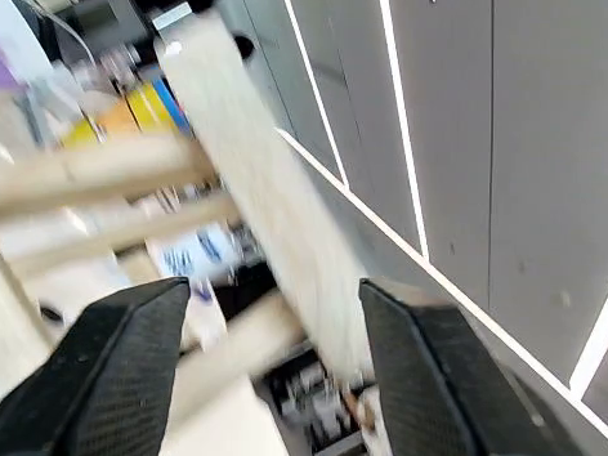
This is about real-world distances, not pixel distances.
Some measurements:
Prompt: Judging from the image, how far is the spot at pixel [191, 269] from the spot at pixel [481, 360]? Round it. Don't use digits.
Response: fifty-five centimetres

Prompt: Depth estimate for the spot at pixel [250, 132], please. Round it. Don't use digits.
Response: thirteen centimetres

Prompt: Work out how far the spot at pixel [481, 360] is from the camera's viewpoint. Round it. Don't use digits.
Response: six centimetres

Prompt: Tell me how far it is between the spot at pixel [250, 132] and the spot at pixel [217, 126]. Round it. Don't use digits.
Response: one centimetre

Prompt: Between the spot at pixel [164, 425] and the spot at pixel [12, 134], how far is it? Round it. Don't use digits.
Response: fifty-eight centimetres

